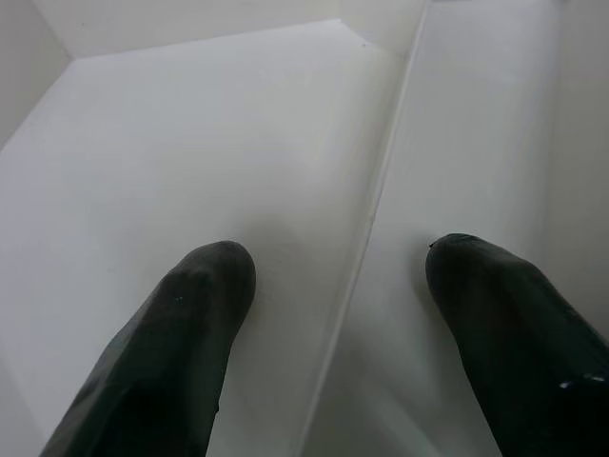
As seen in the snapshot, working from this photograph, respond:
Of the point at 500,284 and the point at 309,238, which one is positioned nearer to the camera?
the point at 500,284

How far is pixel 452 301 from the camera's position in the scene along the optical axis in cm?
8.8

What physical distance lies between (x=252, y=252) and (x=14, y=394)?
77mm

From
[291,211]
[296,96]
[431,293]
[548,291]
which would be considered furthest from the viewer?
[296,96]

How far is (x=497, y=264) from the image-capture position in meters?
0.075

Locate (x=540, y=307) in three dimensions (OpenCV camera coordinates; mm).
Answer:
(39, 13, 64)

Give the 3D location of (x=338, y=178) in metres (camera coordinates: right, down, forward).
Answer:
(0.010, -0.017, 0.130)

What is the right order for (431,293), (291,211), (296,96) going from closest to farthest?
(431,293), (291,211), (296,96)

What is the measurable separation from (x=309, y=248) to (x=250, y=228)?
0.022 m

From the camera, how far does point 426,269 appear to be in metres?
0.096

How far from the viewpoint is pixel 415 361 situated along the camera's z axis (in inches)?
3.66

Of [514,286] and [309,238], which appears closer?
[514,286]

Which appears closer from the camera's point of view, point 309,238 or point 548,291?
point 548,291

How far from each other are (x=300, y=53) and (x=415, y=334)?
136 mm

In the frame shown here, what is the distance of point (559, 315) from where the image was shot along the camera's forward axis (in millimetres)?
62

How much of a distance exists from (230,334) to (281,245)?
4.0 centimetres

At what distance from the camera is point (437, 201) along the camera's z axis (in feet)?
0.381

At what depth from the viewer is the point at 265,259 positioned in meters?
0.116

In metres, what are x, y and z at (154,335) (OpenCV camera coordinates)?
(-0.024, 0.017, 0.060)

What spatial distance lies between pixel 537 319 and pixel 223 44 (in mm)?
181

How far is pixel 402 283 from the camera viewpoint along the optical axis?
103 millimetres

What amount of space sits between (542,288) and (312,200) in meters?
0.074

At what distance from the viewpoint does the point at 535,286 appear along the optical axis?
0.068 m
